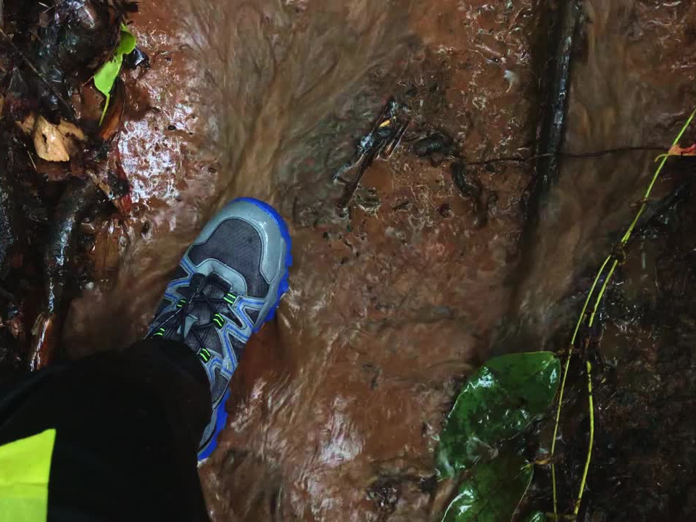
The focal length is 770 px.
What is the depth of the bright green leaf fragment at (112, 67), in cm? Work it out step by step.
Edges: (135, 37), (99, 120)
True span ≈ 9.3 cm
Span in pixels = √((135 − 99)² + (120 − 37)²) = 90 px
Distance = focal length × true span ÷ span in pixels = 770 × 9.3 ÷ 90 = 79.6 cm
